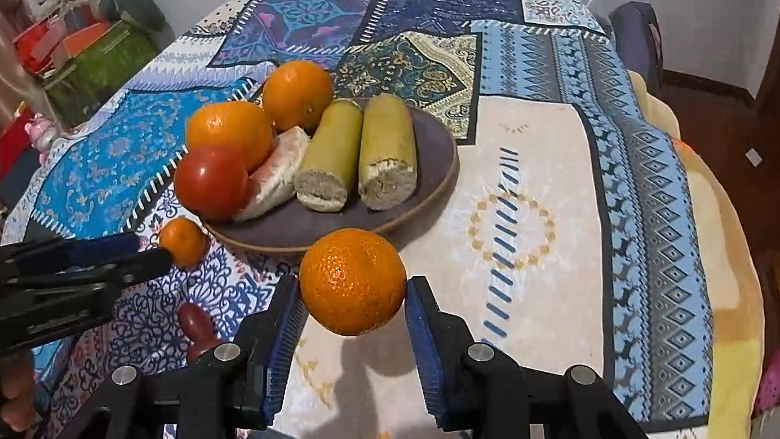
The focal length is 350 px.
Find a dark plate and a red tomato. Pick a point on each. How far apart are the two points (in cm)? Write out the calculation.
Dark plate: at (439, 162), depth ≈ 22.2 cm
Red tomato: at (211, 181), depth ≈ 19.1 cm
Gap across the image ≈ 13.9 cm
Depth gap = 22.2 - 19.1 = 3.1 cm
Straight-line distance = √(gap across the image² + depth gap²) = √(13.9² + 3.1²) = 14.2 cm
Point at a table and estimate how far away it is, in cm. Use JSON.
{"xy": [614, 167], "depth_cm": 19.3}
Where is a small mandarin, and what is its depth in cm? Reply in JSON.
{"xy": [184, 242], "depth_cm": 21.6}
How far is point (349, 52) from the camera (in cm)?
39.4
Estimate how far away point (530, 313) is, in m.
0.16
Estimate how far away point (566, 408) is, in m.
0.06
